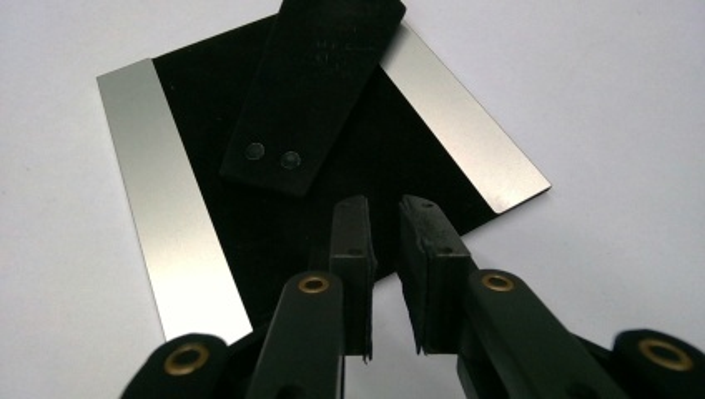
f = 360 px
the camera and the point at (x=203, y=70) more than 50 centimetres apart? No
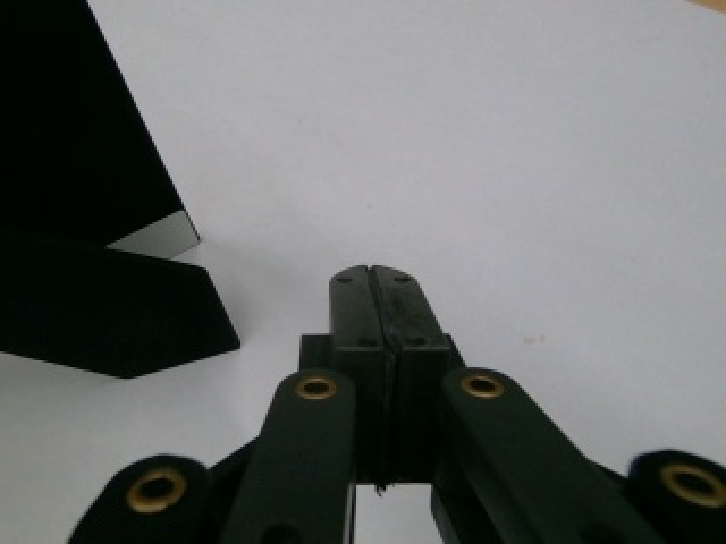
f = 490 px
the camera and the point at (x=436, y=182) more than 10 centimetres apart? Yes
